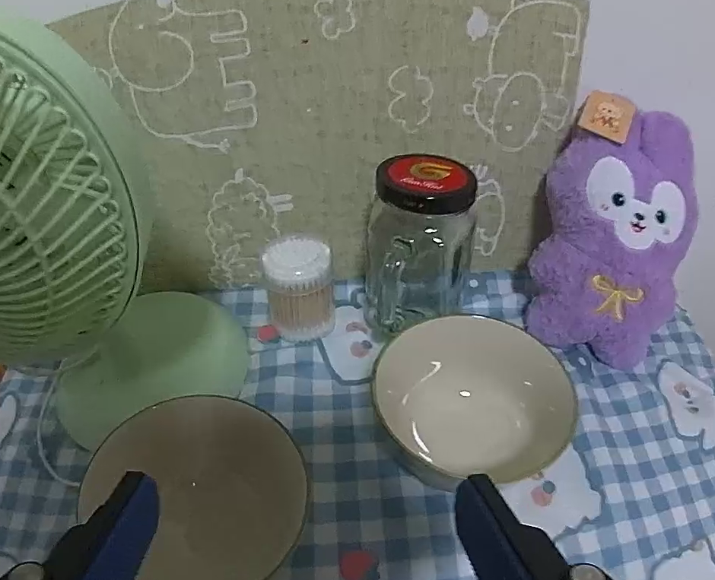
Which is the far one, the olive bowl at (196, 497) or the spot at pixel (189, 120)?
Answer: The spot at pixel (189, 120).
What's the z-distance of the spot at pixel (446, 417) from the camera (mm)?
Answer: About 292 mm.
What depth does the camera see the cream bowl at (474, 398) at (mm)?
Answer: About 300 mm.
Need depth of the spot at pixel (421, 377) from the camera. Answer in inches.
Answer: About 11.7 in.
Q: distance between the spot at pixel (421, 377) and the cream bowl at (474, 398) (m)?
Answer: About 0.040 m.
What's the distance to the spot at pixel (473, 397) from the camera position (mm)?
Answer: About 301 mm.
